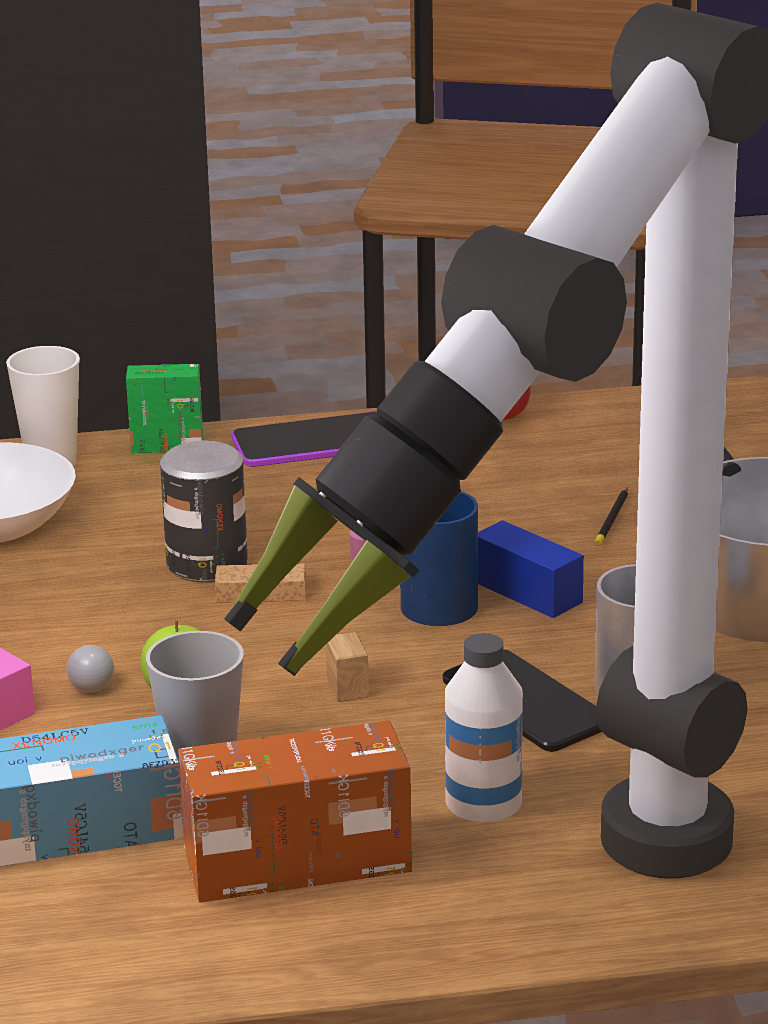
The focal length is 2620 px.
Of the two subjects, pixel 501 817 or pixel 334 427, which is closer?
pixel 501 817

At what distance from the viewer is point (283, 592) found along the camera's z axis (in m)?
2.32

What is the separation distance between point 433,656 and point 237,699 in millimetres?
249

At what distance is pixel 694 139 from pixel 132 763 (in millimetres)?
651

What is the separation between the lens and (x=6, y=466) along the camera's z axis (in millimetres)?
2514

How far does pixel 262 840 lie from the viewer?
1.91 m

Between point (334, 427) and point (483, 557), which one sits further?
point (334, 427)

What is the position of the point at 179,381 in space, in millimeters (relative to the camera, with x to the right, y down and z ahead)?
(-200, -128, 2564)

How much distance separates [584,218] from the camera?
5.191ft

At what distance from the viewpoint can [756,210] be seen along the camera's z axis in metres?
4.84

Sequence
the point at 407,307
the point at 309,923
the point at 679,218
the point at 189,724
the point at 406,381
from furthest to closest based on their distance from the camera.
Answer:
the point at 407,307 → the point at 189,724 → the point at 309,923 → the point at 679,218 → the point at 406,381

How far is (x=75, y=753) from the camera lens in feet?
6.50

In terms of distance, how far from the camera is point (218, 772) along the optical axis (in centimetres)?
191.0

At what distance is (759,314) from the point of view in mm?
4438

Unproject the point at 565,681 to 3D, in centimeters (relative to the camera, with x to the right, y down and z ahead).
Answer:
(15.2, 14.2, 219.6)

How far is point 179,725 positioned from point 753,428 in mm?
832

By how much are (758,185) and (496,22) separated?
110.4 centimetres
